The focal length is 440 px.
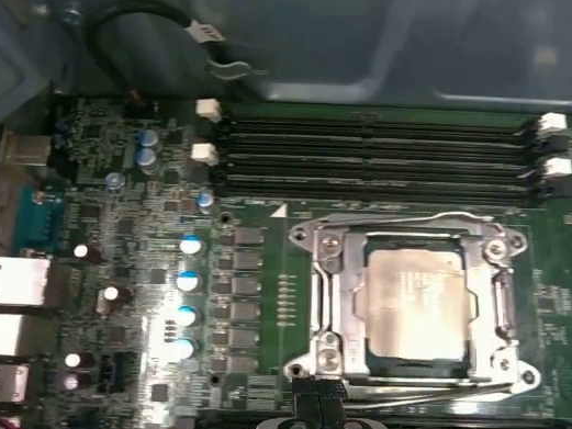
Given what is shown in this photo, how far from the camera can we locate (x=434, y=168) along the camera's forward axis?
7.65 inches

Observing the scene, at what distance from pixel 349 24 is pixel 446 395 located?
148 mm

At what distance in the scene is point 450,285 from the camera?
0.175 meters

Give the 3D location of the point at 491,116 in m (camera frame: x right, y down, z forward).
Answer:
(0.096, -0.046, 0.203)

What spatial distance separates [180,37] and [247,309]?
109 mm

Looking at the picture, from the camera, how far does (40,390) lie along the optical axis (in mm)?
165

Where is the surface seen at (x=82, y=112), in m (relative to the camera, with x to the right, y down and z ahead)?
(-0.095, -0.047, 0.204)

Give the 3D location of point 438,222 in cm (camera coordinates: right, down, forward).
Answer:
(6.7, 0.3, 18.8)

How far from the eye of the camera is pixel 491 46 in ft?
0.544

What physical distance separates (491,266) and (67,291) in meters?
0.173

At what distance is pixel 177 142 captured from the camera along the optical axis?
200 millimetres

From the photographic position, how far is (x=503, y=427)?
0.166 meters

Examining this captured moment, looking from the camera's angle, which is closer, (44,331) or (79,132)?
(44,331)

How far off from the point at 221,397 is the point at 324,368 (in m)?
0.043

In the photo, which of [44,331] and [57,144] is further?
[57,144]

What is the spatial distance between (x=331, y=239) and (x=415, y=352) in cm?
5.6

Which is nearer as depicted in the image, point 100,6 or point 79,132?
point 100,6

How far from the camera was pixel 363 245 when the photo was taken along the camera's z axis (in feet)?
0.595

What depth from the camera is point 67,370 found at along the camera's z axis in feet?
0.540

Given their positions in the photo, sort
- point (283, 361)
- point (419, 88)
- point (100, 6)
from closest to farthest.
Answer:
point (100, 6) < point (283, 361) < point (419, 88)

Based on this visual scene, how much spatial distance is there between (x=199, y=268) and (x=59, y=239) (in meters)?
0.061

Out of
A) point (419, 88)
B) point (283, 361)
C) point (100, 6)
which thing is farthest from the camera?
point (419, 88)

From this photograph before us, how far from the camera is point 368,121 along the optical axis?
20.0cm
